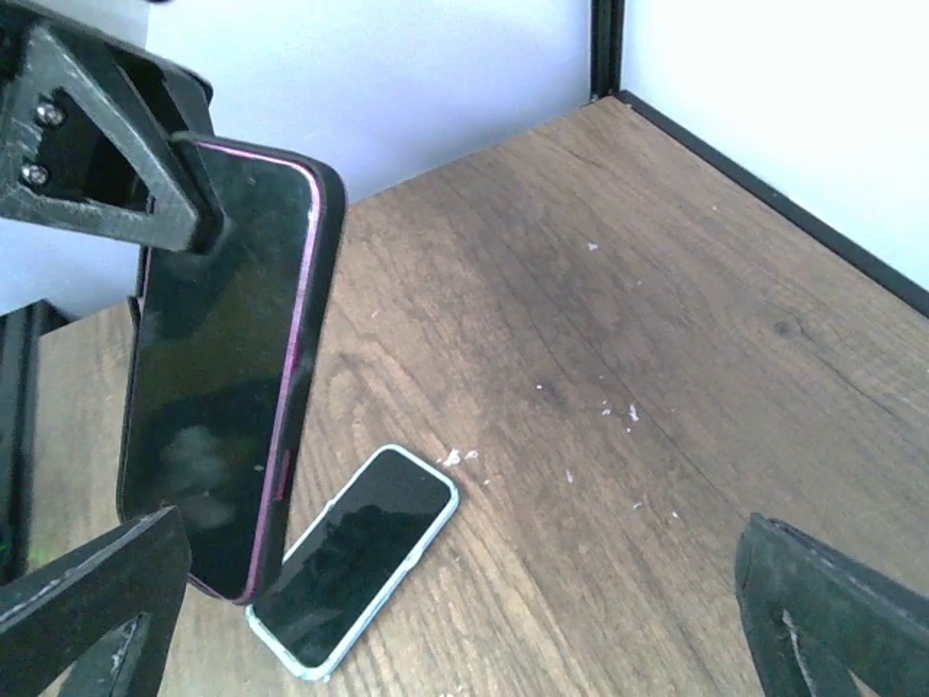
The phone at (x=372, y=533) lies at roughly 39.1 cm from the camera.
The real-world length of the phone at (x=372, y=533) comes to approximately 15.3 cm.
